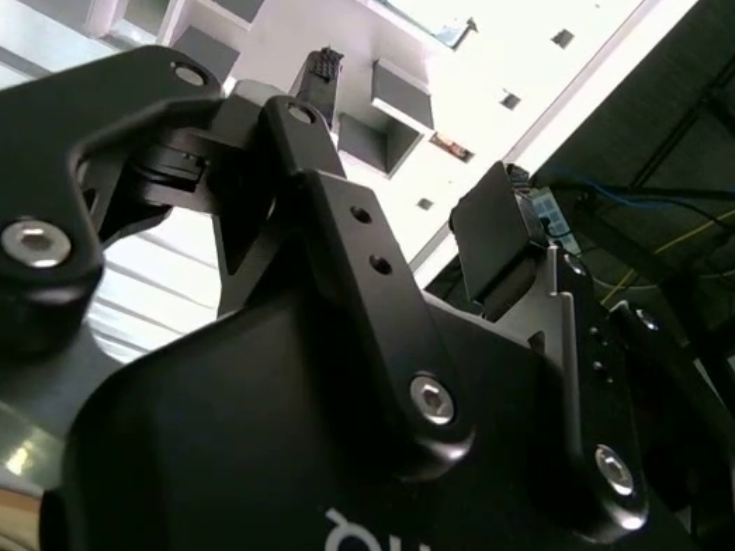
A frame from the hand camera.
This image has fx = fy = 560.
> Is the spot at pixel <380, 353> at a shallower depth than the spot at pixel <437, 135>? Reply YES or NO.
YES
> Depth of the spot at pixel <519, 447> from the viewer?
8.3 centimetres
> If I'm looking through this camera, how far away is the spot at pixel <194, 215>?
34.6 centimetres
